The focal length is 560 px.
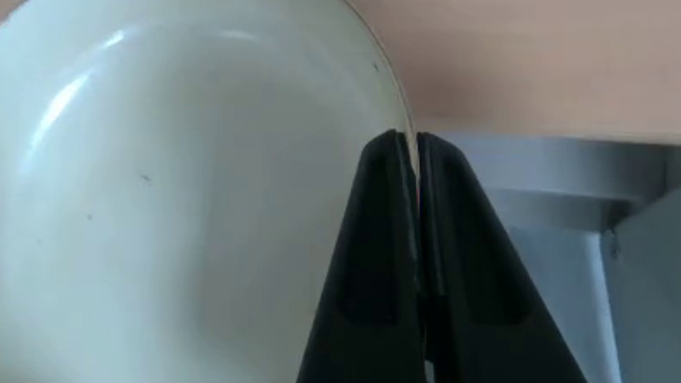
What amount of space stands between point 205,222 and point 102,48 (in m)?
0.069

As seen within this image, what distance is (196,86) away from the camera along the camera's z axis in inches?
7.21

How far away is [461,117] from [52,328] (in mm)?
178

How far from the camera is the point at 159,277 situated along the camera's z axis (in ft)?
0.593

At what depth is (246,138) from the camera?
7.00 inches

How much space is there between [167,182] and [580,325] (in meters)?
0.851

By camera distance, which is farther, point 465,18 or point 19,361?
point 465,18

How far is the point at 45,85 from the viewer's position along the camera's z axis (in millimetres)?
189

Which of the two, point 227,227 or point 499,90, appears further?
point 499,90

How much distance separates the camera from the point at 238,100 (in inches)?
7.07

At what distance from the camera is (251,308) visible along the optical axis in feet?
0.562

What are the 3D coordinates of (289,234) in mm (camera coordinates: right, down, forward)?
(-15, 13, 170)

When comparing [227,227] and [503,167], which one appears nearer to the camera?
[227,227]

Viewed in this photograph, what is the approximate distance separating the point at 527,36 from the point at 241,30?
140 mm

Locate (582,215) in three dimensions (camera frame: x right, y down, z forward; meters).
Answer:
(0.356, 0.036, 0.808)

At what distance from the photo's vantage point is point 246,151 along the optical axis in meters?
0.178

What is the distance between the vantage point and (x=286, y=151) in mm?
174

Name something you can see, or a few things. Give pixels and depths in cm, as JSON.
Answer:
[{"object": "small bowl", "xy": [148, 203], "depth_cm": 18.4}]
